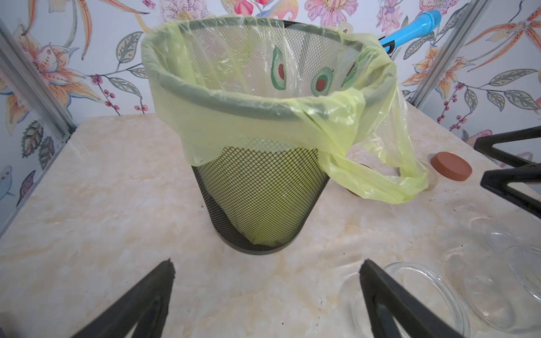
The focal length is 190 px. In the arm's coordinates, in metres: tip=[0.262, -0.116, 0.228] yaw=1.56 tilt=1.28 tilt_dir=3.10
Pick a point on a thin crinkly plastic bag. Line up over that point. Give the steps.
Thin crinkly plastic bag: pixel (250, 80)
Going straight down, the gripper lands at: (253, 336)
Gap right in the image ~ -0.025 m
Gap up in the image ~ 0.260 m
Image right, in the arm's axes = (cos(yaw), sin(yaw)) = (cos(1.56), sin(1.56)) = (0.011, 1.000)
Image up, in the arm's axes = (-sin(yaw), cos(yaw)) = (-1.000, 0.011)
Move = gap right * image right + gap up * image up = -0.025 * (0.011, 1.000) + 0.260 * (-1.000, 0.011) = (-0.260, -0.022) m
Goal = tip + move = (0.262, -0.116) + (-0.260, -0.022) = (0.002, -0.138) m
Length of the move = sqrt((-0.260)**2 + (-0.022)**2) = 0.261 m
Lined up to begin with (within 0.02 m)? 0.261 >= 0.02, so no
